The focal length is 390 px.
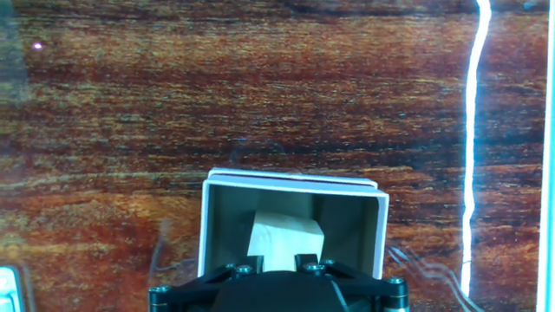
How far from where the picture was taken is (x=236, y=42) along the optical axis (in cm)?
36.9

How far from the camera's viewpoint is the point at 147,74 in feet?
1.204

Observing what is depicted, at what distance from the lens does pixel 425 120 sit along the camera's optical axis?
0.386m

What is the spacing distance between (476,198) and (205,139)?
0.907 ft

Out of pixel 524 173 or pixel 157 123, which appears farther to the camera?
pixel 524 173

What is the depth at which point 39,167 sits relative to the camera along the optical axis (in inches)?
14.49

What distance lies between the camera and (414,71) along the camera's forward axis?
381 millimetres

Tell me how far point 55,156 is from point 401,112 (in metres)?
0.332

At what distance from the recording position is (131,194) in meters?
0.376

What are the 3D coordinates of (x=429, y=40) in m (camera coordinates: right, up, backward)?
(0.144, 0.117, -0.380)

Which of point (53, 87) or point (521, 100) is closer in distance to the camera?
point (53, 87)

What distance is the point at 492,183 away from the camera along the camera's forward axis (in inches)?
15.61

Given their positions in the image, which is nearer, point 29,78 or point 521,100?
point 29,78

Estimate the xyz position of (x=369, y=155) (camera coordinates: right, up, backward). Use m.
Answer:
(0.088, 0.006, -0.386)

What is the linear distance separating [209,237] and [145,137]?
0.112m

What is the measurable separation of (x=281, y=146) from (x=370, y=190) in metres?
0.101

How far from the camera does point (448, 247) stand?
40.0 centimetres

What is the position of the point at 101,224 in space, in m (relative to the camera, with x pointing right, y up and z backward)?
(-0.172, -0.060, -0.378)

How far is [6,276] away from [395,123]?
0.400m

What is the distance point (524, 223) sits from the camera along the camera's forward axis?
403 millimetres

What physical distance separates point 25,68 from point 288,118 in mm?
246
